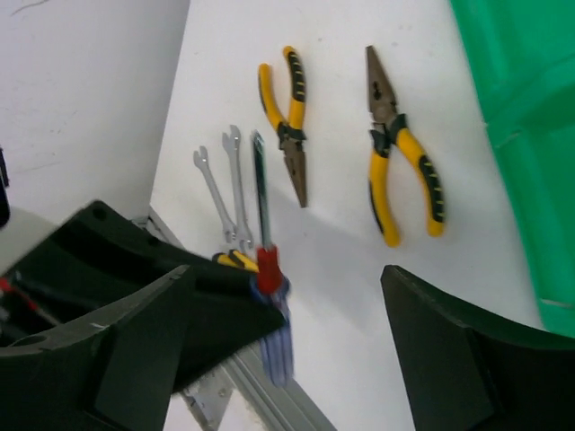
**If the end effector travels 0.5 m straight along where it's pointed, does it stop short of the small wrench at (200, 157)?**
No.

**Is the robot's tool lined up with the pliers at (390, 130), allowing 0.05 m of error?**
No.

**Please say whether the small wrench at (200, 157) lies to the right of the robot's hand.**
No.

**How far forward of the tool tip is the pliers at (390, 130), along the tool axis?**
Something like 0.150 m.

